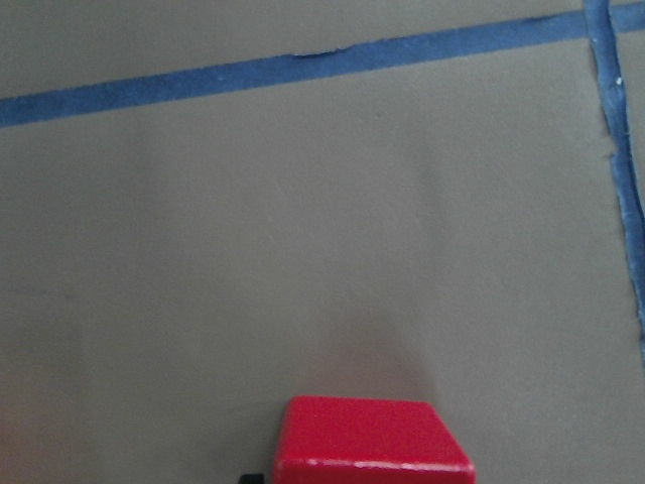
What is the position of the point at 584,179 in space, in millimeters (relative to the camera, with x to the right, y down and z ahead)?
(93, -23, 167)

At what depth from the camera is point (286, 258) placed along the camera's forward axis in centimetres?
16.6

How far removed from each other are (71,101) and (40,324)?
0.262 feet

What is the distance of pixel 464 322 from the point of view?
166 millimetres

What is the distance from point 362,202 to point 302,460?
8.7 centimetres

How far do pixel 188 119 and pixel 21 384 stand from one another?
4.37 inches

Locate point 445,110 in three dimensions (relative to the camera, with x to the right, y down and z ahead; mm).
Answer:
(44, -48, 167)

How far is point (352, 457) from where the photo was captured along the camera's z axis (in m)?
0.119

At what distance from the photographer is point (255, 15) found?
0.167 m

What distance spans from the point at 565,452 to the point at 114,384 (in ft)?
0.528

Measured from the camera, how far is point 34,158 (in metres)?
0.166

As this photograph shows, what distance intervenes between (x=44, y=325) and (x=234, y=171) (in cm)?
8.6

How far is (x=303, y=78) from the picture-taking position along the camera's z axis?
167mm

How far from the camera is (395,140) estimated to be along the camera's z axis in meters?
0.167

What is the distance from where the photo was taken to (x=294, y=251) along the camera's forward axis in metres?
0.166

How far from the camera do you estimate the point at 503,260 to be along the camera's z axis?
0.545ft

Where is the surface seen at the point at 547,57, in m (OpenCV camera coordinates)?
(0.080, -0.067, 0.167)

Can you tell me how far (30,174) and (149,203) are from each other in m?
0.044
